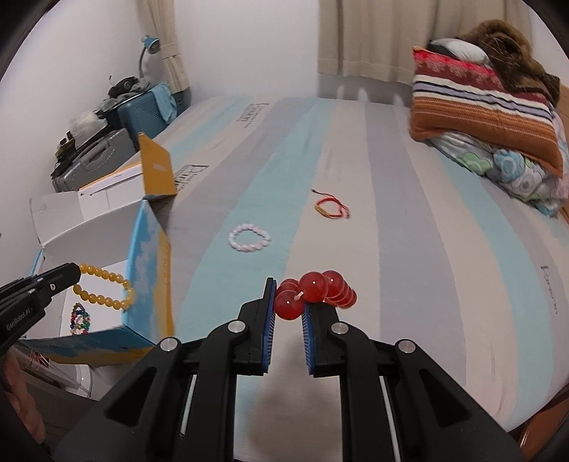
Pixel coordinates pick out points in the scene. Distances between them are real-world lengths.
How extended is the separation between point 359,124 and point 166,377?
938mm

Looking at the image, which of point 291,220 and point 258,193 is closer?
point 291,220

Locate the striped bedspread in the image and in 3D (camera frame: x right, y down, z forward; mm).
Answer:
(427, 230), at (280, -2, 388)

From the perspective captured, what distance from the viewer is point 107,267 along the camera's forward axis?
1.141 ft

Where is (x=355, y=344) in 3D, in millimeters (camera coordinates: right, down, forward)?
(22, 38, 65)

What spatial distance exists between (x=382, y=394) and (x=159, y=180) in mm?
483

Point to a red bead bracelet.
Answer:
(316,289)

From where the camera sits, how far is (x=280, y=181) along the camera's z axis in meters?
0.53

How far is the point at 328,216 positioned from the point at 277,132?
499mm

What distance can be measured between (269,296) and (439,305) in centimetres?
31.5

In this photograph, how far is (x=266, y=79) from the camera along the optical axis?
3.262 ft

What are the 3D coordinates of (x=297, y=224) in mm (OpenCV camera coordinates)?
(12, -14, 414)

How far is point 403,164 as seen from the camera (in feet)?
1.92

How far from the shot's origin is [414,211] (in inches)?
17.00

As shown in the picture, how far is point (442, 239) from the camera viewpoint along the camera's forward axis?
0.37m

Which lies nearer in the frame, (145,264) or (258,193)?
(145,264)

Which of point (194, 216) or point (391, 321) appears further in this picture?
point (194, 216)

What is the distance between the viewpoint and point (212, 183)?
1.774ft

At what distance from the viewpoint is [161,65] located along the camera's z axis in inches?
33.92

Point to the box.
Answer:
(104, 227)
